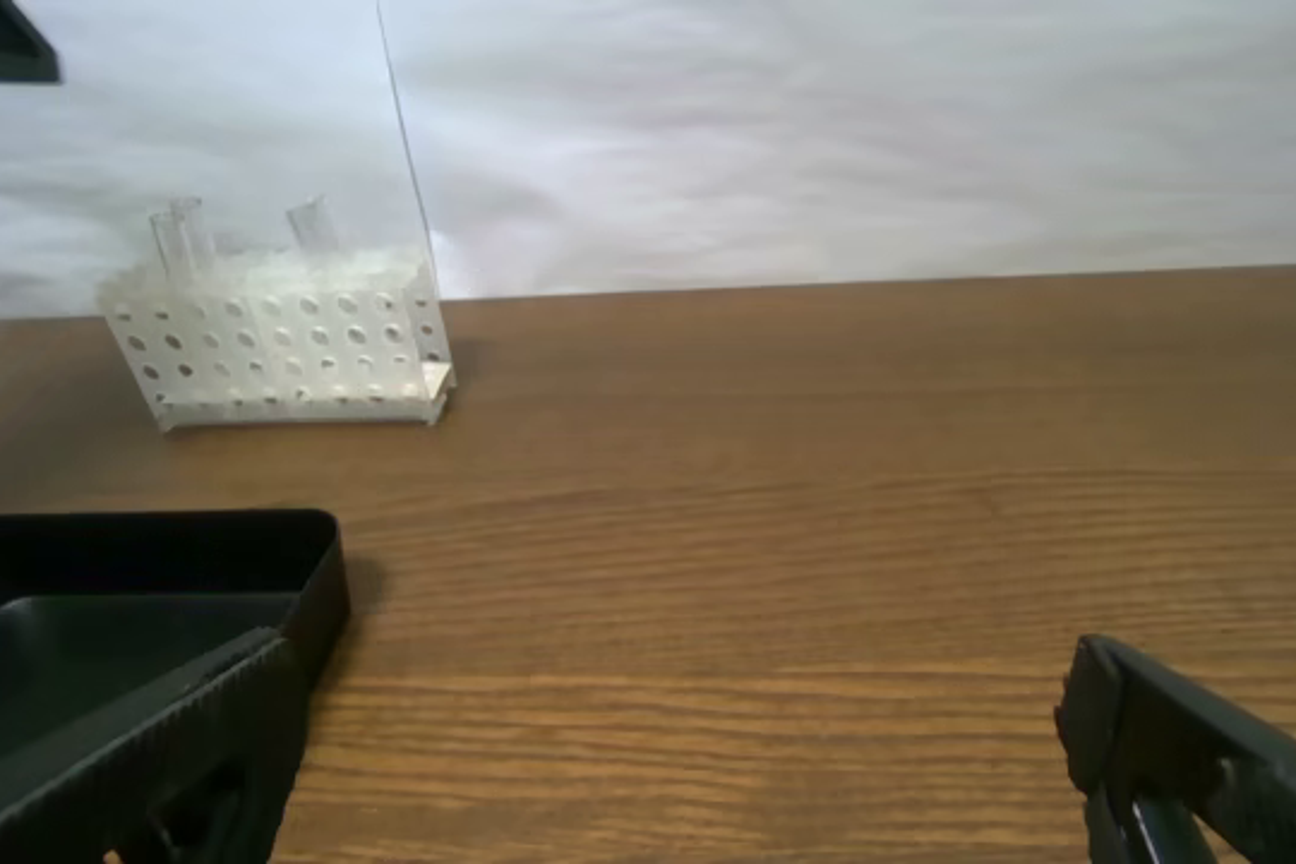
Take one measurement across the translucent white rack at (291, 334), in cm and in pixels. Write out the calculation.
Actual size ~ 18.9 cm
Edge pixels: (107, 316), (438, 307)
Apparent size = sqrt((438 - 107)**2 + (316 - 307)**2) = 331 px
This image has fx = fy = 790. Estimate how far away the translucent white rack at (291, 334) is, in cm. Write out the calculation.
Distance = focal length * actual size / apparent size = 790 * 18.9 / 331 = 45.1 cm
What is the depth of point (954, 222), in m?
0.599
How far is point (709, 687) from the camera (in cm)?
30.1
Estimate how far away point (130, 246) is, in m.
0.618
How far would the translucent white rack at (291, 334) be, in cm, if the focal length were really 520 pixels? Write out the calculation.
Distance = focal length * actual size / apparent size = 520 * 18.9 / 331 = 29.7 cm
